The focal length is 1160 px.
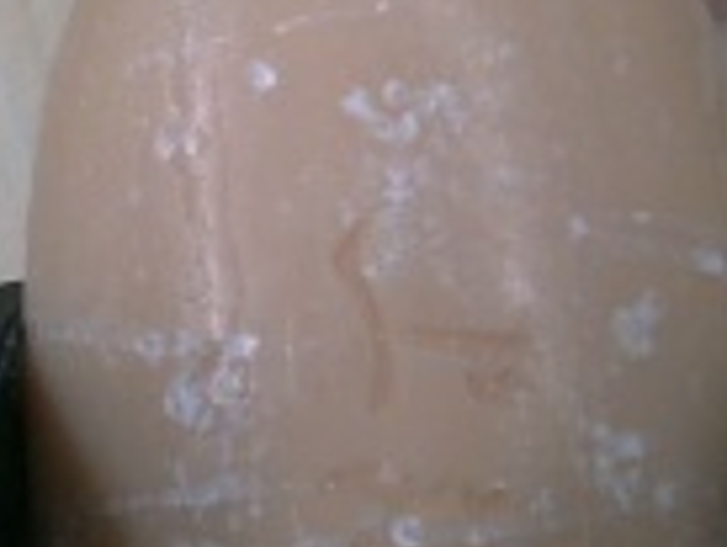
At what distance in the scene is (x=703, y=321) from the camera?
78mm

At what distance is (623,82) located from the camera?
0.252 feet

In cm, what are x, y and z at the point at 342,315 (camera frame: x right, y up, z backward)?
(-0.1, -0.3, -7.1)

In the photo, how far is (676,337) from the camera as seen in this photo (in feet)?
0.25

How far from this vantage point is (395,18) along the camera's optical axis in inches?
2.87

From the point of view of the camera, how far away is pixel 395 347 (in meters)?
0.07

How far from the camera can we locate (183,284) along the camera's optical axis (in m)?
0.07

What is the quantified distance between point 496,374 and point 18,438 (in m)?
0.04

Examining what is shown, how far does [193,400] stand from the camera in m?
0.07

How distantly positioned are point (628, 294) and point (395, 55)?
0.02 m

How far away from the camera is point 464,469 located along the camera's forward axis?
7.1 centimetres

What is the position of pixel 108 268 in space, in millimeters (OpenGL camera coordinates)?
(-17, 0, -75)

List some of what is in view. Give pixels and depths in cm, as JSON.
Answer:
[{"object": "soap", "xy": [395, 411], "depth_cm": 7.1}]

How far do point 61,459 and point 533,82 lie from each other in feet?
0.13
